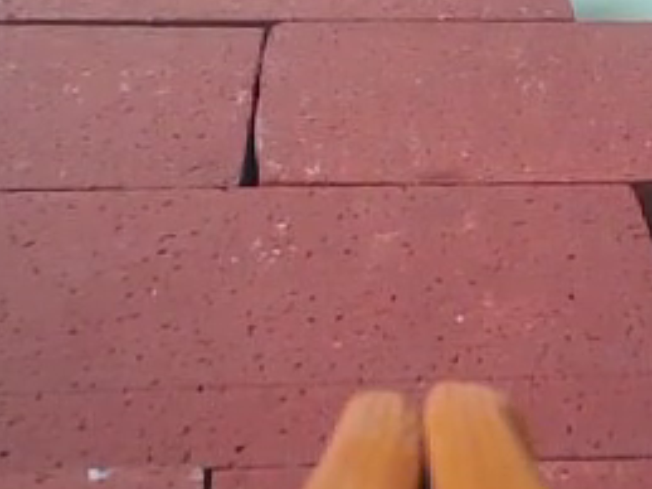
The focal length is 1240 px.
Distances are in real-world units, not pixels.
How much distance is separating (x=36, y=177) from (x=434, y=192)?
126mm

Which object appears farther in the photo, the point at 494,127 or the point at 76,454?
the point at 494,127

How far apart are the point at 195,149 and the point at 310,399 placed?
0.13m

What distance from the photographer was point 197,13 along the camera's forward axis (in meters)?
0.50

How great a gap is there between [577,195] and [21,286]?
0.552 ft

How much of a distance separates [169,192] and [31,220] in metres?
0.04

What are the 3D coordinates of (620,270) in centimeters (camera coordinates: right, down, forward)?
(8.5, 0.8, 35.5)

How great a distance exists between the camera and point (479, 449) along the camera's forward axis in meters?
0.10

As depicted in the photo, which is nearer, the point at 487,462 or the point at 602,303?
the point at 487,462

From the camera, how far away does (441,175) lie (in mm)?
398

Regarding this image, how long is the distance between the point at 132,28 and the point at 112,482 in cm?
24.2

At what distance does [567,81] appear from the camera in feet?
1.47

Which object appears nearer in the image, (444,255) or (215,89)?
(444,255)

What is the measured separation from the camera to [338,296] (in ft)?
1.15

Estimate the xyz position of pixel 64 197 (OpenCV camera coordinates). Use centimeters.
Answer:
(-8.0, -1.5, 39.1)

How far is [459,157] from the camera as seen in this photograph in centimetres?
40.6

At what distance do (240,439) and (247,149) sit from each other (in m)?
0.14

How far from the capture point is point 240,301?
1.144 feet

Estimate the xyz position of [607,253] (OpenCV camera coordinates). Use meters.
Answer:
(0.083, 0.003, 0.362)

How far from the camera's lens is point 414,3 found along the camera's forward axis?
19.76 inches

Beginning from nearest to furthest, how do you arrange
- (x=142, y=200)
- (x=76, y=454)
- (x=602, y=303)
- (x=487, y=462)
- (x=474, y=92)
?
(x=487, y=462)
(x=76, y=454)
(x=602, y=303)
(x=142, y=200)
(x=474, y=92)

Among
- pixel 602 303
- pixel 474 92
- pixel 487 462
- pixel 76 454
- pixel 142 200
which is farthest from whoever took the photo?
pixel 474 92

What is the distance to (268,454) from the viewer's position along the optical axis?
0.30 metres
